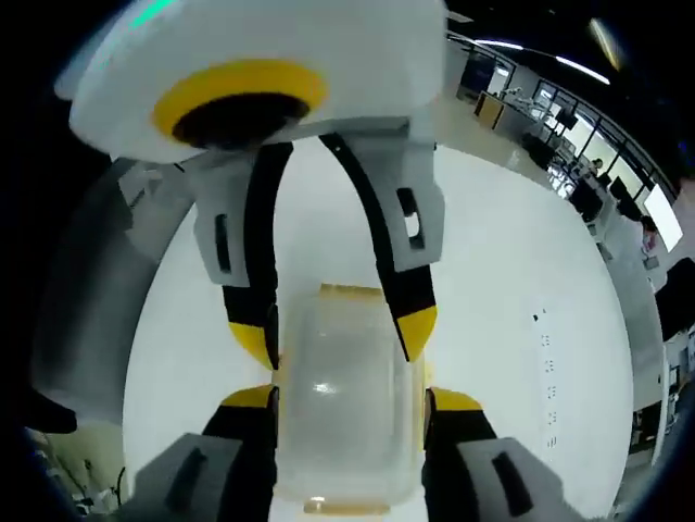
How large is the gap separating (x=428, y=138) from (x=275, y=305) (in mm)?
102

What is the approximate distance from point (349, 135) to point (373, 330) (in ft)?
0.689

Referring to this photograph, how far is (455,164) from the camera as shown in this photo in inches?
18.57

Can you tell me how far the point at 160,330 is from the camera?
0.213 m

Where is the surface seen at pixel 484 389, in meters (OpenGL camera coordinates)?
(0.164, -0.132, -0.217)

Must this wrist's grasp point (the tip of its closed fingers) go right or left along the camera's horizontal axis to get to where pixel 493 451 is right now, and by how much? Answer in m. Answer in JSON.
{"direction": "right", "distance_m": 0.033}

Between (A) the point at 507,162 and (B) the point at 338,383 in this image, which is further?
(A) the point at 507,162

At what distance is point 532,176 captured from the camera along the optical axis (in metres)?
2.396

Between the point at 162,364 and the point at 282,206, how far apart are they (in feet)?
0.933

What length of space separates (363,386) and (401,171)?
204 millimetres

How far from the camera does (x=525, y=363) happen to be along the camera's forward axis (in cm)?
23.5

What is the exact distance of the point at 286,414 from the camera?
19.2 cm

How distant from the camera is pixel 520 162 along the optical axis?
2579mm

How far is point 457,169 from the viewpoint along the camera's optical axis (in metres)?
0.461

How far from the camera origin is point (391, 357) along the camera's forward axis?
0.763 ft

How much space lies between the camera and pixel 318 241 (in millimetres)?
301

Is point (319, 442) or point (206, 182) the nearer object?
point (206, 182)

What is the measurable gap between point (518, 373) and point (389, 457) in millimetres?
202

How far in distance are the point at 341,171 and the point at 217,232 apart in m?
0.365

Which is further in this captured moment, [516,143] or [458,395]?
[516,143]

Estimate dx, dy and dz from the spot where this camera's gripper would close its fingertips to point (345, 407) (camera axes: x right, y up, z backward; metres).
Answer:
(-0.014, -0.070, -0.075)

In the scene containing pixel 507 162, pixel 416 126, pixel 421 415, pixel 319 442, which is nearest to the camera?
pixel 416 126

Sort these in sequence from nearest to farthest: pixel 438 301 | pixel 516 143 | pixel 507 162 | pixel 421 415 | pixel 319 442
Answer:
pixel 319 442 < pixel 421 415 < pixel 438 301 < pixel 507 162 < pixel 516 143

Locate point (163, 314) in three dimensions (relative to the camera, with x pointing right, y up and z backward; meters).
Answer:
(-0.240, -0.045, -0.223)

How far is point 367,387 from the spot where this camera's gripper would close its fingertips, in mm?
102

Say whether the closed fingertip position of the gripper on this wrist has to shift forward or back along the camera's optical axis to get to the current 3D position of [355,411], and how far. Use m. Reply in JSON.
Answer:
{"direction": "forward", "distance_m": 0.073}

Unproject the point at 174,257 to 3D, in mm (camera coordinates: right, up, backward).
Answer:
(-260, 34, -268)
